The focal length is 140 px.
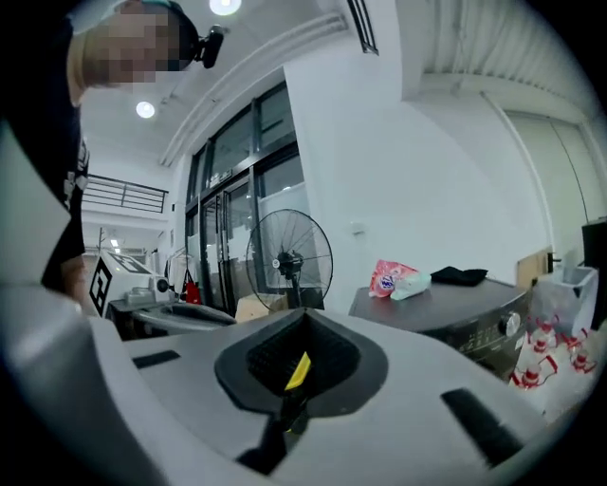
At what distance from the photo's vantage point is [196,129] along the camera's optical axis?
2803 millimetres

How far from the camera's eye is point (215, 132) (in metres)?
2.95

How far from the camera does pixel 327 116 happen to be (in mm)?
1257

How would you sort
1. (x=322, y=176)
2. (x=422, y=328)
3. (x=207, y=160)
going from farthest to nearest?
(x=207, y=160) → (x=322, y=176) → (x=422, y=328)

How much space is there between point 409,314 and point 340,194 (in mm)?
1041

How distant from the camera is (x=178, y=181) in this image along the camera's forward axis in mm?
3002

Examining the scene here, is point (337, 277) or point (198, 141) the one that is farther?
point (198, 141)

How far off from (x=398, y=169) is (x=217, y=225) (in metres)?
2.81

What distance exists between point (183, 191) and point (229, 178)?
216.3cm

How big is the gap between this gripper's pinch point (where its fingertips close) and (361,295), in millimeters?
661

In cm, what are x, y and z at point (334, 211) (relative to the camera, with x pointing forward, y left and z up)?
(120.4, -24.9, 24.8)

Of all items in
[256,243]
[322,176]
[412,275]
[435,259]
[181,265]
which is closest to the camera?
[412,275]

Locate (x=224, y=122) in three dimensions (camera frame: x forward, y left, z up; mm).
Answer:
(2786, 2093, 3023)

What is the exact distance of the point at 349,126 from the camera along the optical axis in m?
1.16

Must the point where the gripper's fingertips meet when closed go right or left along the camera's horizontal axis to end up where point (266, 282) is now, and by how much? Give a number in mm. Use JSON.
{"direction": "left", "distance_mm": 503}

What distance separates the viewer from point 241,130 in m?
2.52

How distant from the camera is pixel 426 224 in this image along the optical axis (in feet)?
2.88

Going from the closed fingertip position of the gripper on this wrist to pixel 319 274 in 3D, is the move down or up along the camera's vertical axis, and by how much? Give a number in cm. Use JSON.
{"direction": "down", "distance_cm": 23.2}

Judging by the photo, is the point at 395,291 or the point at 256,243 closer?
the point at 395,291

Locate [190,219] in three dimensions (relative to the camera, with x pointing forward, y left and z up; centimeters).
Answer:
(314.6, 302.3, 53.1)

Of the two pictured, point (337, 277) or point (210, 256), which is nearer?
point (337, 277)

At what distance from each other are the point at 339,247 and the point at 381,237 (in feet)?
1.15

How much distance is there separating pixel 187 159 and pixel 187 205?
1.49m

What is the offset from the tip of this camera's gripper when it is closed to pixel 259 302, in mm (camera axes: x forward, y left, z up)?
(1248, 462, -583)

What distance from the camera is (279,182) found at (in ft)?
6.45

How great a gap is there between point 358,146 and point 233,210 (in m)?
2.10

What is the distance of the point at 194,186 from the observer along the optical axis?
313.8 centimetres
